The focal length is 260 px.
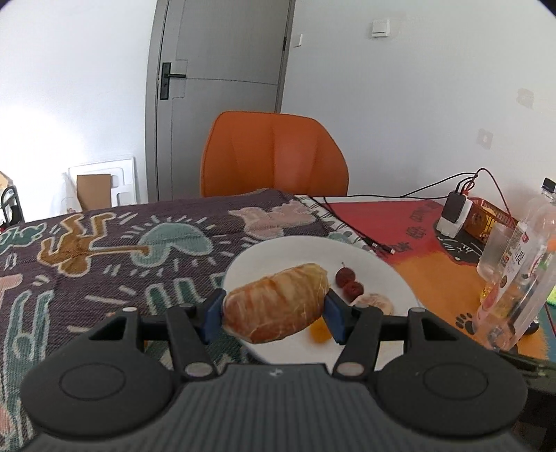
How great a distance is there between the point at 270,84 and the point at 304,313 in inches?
68.22

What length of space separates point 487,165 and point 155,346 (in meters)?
0.88

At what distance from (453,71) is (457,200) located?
0.49 meters

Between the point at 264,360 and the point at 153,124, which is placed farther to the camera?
the point at 153,124

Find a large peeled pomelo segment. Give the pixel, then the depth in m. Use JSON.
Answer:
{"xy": [278, 301], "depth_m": 0.124}

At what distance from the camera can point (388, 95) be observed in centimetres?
85.3

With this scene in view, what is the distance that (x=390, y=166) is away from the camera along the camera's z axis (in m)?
0.93

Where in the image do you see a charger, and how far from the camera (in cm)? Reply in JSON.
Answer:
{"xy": [453, 215], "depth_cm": 49.9}

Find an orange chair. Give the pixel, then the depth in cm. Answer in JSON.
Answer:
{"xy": [275, 157], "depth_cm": 78.8}

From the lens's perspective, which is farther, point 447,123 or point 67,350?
point 447,123

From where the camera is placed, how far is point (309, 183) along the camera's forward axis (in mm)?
814

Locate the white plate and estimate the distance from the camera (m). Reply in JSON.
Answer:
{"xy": [278, 253], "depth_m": 0.309}

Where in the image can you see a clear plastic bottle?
(517, 274)

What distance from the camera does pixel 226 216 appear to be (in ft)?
1.38

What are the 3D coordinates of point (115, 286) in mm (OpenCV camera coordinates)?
(-185, 62, 254)

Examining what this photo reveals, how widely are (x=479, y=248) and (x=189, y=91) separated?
159.7cm

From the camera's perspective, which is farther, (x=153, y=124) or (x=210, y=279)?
(x=153, y=124)

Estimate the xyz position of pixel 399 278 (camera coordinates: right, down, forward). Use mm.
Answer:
(147, 54, 277)

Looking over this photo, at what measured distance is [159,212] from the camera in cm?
42.0

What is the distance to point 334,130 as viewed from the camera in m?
1.20

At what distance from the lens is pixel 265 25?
1.28m

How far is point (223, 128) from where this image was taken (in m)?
0.67

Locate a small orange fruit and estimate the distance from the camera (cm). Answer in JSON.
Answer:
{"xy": [319, 333], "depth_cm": 22.7}
